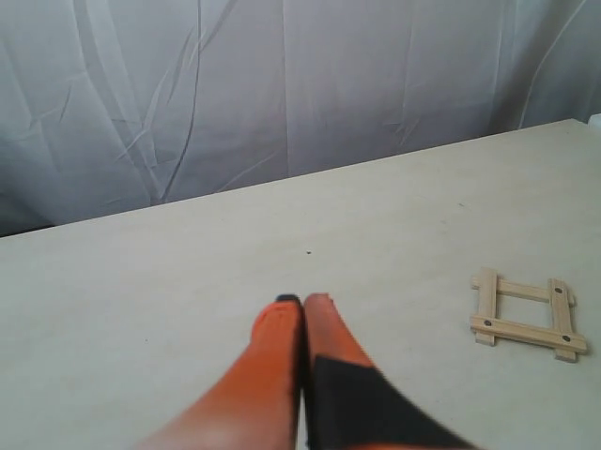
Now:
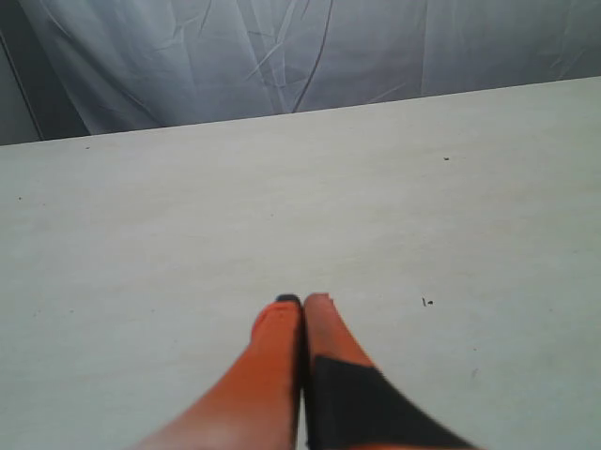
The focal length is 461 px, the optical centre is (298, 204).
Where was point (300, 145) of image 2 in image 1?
[173, 246]
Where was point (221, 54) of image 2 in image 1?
[84, 142]
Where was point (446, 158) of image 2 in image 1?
[308, 252]
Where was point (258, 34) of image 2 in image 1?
[123, 121]
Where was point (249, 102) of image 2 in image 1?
[120, 183]
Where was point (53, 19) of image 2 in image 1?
out of view
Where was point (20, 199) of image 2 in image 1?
out of view
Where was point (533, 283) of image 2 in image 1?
hidden
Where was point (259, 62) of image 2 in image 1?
[127, 146]
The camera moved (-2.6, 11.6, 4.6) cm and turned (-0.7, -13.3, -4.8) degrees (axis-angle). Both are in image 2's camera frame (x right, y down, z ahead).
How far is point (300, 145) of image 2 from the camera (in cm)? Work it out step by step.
Match in image 1: (173, 246)
Lens distortion: small
Without the rotation = (173, 246) rotated by (0.7, 13.3, 4.8) degrees = (280, 233)
Parallax in y = 233 − 145 = 88 px
Pixels from centre = 233 − 204 = 29 px
Depth = (focal length × move down − pixels from centre × move ahead) / parallax = (461 × 11.6 − 29 × 4.6) / 88 = (5347.6 − 133.4) / 88 = 5214.2 / 88 = 59.3 cm
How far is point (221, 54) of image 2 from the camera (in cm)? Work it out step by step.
Match in image 1: (84, 142)
Lens distortion: small
Without the rotation = (84, 142) rotated by (0.7, 13.3, 4.8) degrees = (209, 129)
Parallax in y = 129 − 54 = 75 px
Pixels from centre = 129 − 204 = -75 px
Depth = (focal length × move down − pixels from centre × move ahead) / parallax = (461 × 11.6 − (-75) × 4.6) / 75 = (5347.6 − (-345)) / 75 = 5692.6 / 75 = 75.9 cm
